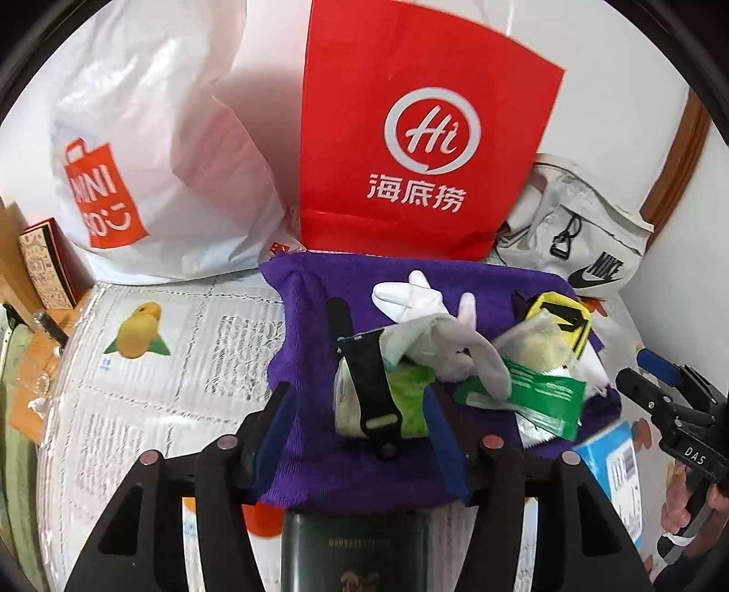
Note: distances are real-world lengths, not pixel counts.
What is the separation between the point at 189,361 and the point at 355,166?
0.227 m

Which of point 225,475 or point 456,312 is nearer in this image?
point 225,475

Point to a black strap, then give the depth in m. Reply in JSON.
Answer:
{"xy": [369, 378], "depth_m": 0.173}

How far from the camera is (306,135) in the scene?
0.668 feet

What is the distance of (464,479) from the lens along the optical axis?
2.59 inches

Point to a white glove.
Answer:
(424,310)

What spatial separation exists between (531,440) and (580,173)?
0.998 feet

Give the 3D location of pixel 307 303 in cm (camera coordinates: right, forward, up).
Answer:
(-4.3, 22.8, 1.0)

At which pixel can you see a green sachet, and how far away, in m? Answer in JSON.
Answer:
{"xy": [542, 396], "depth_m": 0.204}

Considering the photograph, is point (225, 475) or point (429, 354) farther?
point (429, 354)

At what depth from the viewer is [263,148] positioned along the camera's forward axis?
28.5 centimetres

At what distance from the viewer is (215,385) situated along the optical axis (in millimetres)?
202

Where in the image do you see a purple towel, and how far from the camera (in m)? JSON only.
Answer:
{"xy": [310, 301], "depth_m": 0.234}

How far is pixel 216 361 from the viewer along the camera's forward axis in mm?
214

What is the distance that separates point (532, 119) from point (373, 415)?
0.290 m

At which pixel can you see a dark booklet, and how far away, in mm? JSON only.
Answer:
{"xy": [356, 551], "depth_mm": 103}

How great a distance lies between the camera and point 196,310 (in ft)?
0.781

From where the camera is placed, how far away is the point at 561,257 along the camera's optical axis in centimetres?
29.4

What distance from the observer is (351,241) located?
0.299 metres

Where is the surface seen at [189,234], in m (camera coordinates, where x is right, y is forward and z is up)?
(-0.140, 0.194, 0.068)

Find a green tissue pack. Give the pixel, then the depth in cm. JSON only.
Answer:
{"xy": [410, 405], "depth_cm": 19.0}

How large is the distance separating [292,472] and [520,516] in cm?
12.3

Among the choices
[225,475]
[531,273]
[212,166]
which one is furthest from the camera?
[531,273]
